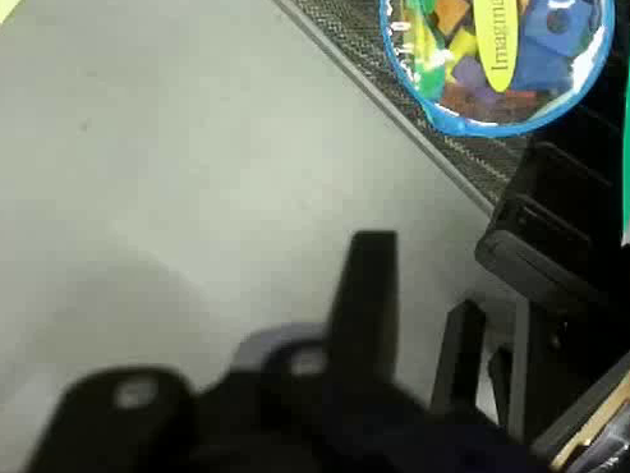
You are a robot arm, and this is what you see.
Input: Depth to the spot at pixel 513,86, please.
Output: 4.0ft
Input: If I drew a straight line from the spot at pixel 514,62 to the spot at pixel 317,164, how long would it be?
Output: 1.7ft
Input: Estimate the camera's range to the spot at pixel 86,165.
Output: 5.8ft
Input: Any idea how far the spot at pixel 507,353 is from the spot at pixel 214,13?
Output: 2.5ft
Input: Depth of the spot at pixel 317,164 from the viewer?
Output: 5.5ft
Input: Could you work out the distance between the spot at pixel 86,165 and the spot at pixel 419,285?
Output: 2.1ft
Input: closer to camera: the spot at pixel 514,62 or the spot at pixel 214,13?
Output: the spot at pixel 514,62
